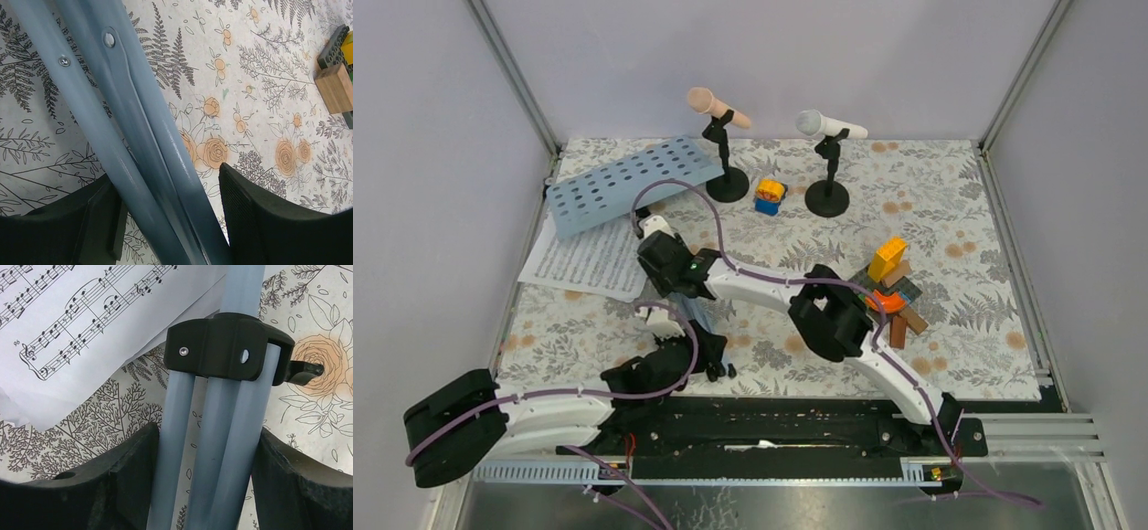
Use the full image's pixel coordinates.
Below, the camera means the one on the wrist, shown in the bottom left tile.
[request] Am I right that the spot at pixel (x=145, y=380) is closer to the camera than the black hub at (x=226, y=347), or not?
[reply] nope
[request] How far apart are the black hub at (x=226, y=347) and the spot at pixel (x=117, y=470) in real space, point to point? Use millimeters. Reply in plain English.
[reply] The actual distance between the black hub at (x=226, y=347) and the spot at pixel (x=117, y=470) is close to 60 millimeters.
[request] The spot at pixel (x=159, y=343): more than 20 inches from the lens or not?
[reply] nope
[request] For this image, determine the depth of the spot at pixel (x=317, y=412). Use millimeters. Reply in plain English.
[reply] The z-distance from the camera to the spot at pixel (x=317, y=412) is 159 millimeters.
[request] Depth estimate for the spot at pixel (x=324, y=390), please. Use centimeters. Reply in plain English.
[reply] Seen from the camera, the spot at pixel (x=324, y=390) lies at a depth of 15.8 centimeters.
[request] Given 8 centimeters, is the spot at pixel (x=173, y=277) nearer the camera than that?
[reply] nope
